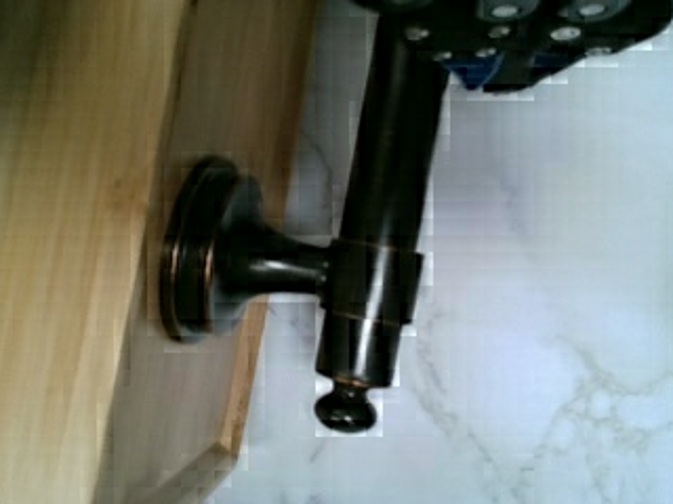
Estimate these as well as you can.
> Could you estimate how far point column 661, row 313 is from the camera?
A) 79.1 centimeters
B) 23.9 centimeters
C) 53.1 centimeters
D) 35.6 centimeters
B)
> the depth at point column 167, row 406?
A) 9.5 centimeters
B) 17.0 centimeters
B)
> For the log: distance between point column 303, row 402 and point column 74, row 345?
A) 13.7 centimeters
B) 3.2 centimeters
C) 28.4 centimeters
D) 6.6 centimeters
A)
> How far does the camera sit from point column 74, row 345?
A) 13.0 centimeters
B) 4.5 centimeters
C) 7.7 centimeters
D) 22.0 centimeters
A)
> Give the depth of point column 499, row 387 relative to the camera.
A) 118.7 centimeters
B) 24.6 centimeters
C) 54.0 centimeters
B)
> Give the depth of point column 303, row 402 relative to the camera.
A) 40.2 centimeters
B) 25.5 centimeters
B)
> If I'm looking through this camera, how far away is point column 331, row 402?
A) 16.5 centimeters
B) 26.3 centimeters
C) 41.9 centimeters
A)
